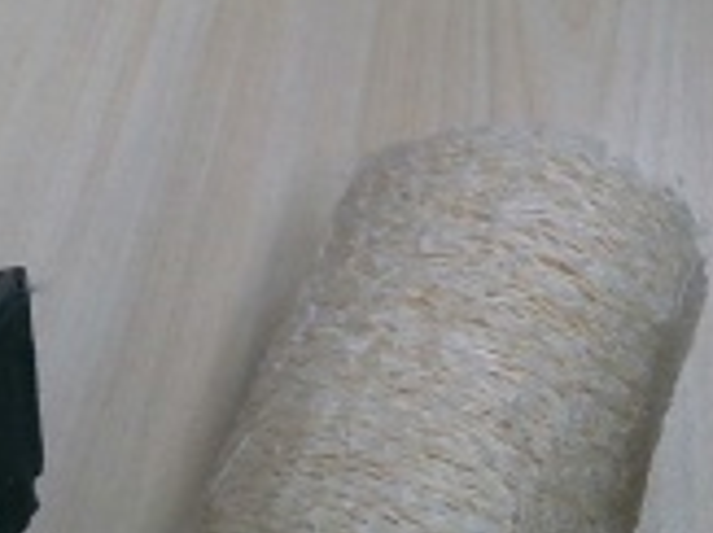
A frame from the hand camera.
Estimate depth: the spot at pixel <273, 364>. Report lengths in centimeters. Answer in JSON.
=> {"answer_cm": 11.2}
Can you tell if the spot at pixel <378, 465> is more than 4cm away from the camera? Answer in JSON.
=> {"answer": true}
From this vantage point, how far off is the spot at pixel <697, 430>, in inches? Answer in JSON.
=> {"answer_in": 5.9}
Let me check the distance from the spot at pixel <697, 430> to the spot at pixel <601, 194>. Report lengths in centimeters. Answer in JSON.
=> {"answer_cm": 5.8}
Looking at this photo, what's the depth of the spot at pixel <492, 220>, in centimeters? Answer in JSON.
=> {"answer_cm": 10.7}
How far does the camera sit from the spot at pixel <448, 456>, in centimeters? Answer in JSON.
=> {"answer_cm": 9.5}
